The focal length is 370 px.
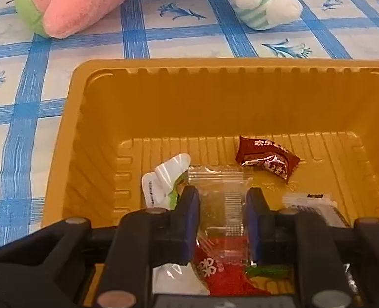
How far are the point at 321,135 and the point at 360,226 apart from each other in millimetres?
241

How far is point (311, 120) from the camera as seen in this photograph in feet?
1.01

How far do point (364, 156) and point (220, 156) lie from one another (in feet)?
0.42

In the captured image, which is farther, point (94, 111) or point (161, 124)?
point (161, 124)

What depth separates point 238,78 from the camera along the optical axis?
0.28 meters

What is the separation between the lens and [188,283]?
20.3cm

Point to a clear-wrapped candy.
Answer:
[219,203]

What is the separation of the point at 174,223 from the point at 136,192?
0.18 meters

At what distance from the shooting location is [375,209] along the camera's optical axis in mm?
272

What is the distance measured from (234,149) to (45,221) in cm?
16.9

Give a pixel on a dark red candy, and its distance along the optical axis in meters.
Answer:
(267, 158), 0.283 meters

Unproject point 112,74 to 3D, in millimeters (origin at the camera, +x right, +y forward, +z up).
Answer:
(-59, 272, 60)

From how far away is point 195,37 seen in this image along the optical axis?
0.42 m

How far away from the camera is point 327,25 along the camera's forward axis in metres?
0.45

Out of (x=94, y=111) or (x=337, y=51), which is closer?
(x=94, y=111)

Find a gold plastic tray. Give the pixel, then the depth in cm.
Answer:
(235, 88), 28.5 cm

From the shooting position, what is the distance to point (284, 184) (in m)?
0.29

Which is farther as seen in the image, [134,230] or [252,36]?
[252,36]

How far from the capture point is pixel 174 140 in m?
0.31

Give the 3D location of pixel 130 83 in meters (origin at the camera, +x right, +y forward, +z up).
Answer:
(-0.046, 0.277, 0.053)
